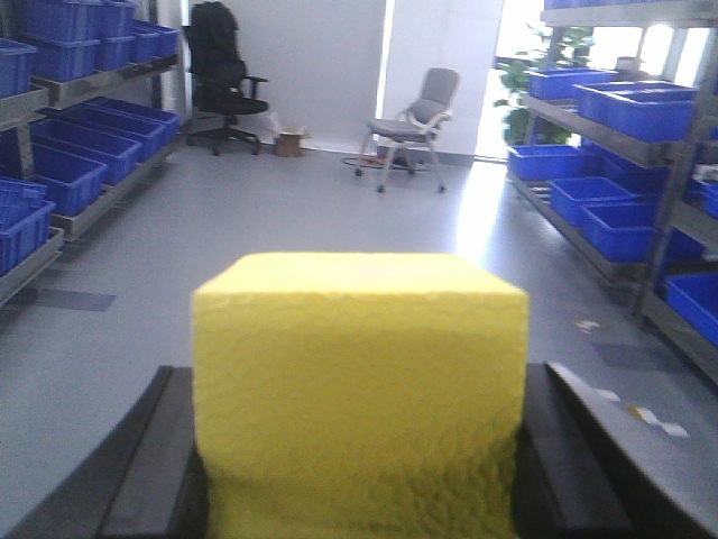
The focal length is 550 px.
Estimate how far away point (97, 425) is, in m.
1.566
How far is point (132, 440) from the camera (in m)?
0.087
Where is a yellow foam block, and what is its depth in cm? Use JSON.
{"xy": [359, 359], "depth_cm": 8.2}
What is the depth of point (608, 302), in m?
2.669
